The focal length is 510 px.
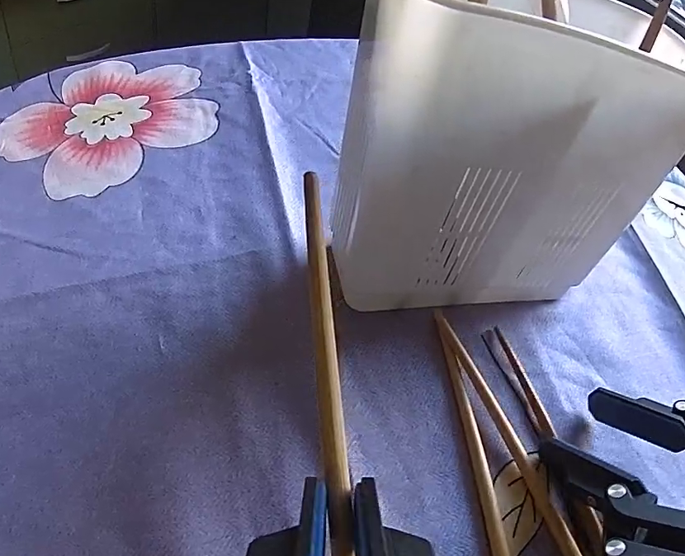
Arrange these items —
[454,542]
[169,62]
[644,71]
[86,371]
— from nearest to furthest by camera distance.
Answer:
[644,71]
[454,542]
[86,371]
[169,62]

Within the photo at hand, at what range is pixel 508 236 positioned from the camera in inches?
8.30

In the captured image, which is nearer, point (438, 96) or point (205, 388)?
point (438, 96)

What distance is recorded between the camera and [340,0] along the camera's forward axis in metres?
1.281

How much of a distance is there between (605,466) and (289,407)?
0.136 meters

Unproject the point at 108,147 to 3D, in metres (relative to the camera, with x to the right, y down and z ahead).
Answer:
(-0.151, -0.091, 0.302)

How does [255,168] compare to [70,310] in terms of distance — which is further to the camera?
[255,168]

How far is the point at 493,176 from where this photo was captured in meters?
0.180

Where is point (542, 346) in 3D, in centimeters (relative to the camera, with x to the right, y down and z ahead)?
(10.5, 3.3, 25.2)

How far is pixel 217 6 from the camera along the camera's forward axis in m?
1.510

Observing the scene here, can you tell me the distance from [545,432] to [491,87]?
0.159 metres

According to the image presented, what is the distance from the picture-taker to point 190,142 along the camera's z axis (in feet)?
1.020

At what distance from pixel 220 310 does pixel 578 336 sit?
0.191 m

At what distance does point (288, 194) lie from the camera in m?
0.289

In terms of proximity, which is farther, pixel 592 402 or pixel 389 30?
pixel 592 402

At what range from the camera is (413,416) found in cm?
21.6

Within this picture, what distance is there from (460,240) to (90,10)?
155.4 centimetres

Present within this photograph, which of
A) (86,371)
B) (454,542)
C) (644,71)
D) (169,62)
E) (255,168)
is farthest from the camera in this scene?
(169,62)

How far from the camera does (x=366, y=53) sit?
0.169 metres

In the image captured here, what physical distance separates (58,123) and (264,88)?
15.3 centimetres

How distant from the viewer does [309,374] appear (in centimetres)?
22.1

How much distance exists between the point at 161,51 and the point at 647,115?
37.4 centimetres

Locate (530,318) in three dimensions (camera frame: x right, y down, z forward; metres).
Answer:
(0.101, 0.020, 0.261)
